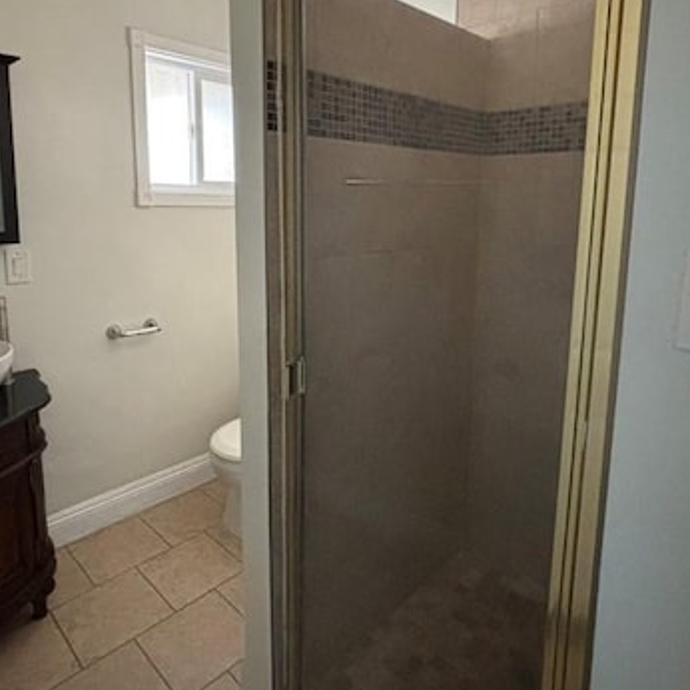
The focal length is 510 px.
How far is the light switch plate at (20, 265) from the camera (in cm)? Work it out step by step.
Edges: (18, 244), (18, 285)
Actual size ≈ 14.9 cm
Size in the image = 285 - 244 = 41 px
Depth = focal length * actual size / size in the image = 510 * 14.9 / 41 = 185.3 cm
